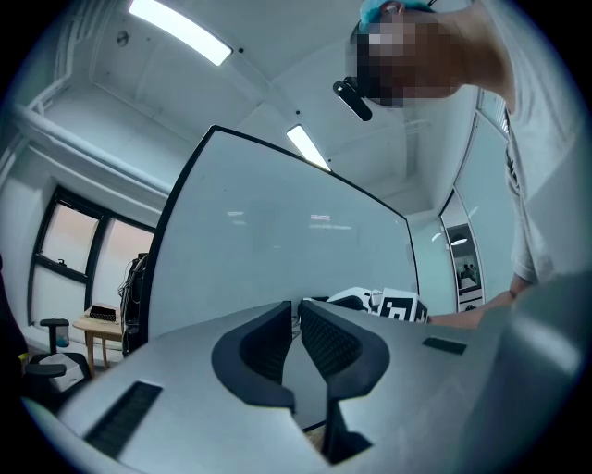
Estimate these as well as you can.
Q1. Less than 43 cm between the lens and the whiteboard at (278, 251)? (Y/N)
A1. Y

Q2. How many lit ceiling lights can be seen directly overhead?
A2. Two lights

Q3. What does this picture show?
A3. A wide-angle view past a gripper's dark jaws shows a large white panel in a bright room, with a person in a light top leaning in on the right and a small wooden table by a window on the left.

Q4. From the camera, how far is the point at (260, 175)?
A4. 37.2 cm

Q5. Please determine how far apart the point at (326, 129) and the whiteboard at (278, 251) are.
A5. 233.6 cm

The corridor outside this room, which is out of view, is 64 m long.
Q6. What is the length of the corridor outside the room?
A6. 64 m

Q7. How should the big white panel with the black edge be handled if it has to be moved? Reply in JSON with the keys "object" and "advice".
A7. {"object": "big white panel with a black edge", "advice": "Hold it by its frame with two people, keep it upright and avoid scratching or pressing on the flat surface."}

